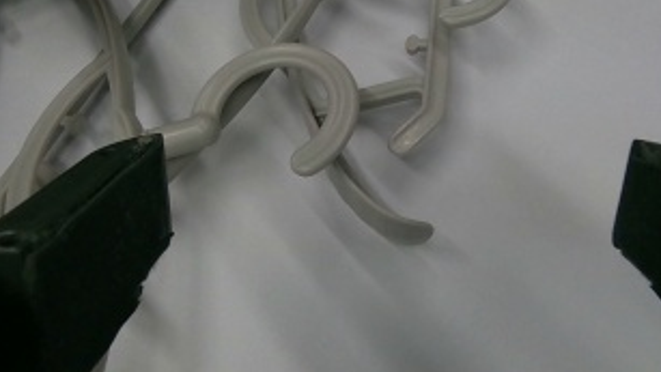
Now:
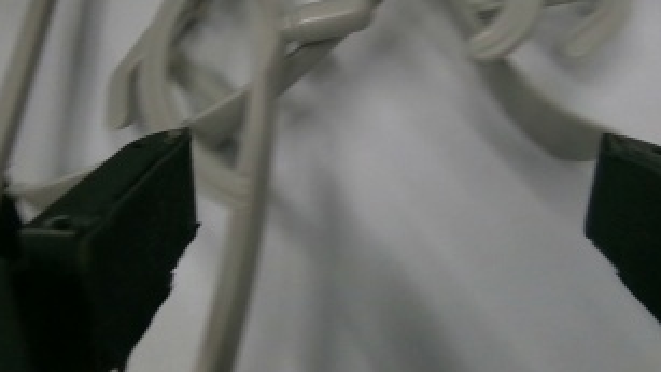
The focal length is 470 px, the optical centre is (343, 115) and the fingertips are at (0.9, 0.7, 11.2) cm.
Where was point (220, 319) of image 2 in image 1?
out of view
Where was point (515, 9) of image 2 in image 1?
[332, 123]
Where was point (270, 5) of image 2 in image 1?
[129, 127]
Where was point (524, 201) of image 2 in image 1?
[366, 287]
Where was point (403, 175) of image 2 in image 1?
[259, 269]
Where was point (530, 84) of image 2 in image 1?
[364, 180]
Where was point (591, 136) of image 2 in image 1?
[410, 229]
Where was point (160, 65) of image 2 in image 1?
[28, 185]
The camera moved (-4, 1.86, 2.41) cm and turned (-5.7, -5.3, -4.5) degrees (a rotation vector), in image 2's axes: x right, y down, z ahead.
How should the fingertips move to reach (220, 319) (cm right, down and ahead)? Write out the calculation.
In image 1: out of view, so can't triangulate
Estimated depth ≈ 13.9 cm
Right of the camera = (x - centre x) × depth / focal length = (220 - 343) × 13.9 / 470 = -3.6 cm
Down from the camera = (y - centre y) × depth / focal length = (319 - 115) × 13.9 / 470 = 6.0 cm
Offset = (right, down, depth) - fingertips = (-3.6, 6.0, 13.9) - (0.9, 0.7, 11.2) = (-4.5, 5.3, 2.7) cm
Would closing now pinch that exact spot? no
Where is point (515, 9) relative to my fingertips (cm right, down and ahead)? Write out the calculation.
In image 1: (332, 123)
Lens distortion: small
Without the rotation = (332, 123) rotated by (5.7, 5.3, 4.5) degrees = (377, 77)
Disparity in x = 377 - 515 = -138 px
Pixels from centre = 377 - 343 = 34 px
Depth = (focal length × move right - pixels from centre × move ahead) / disparity = (470 × (-4) - 34 × 2.41) / (-138) = (-1880 - 81.94) / (-138) = -1961.94 / (-138) = 14.2 cm
Right of the camera = (x - centre x) × depth / focal length = (515 - 343) × 14.2 / 470 = 5.2 cm
Down from the camera = (y - centre y) × depth / focal length = (9 - 115) × 14.2 / 470 = -3.2 cm
Offset = (right, down, depth) - fingertips = (5.2, -3.2, 14.2) - (0.9, 0.7, 11.2) = (4.3, -3.9, 3.0) cm
Would closing now pinch that exact spot? no
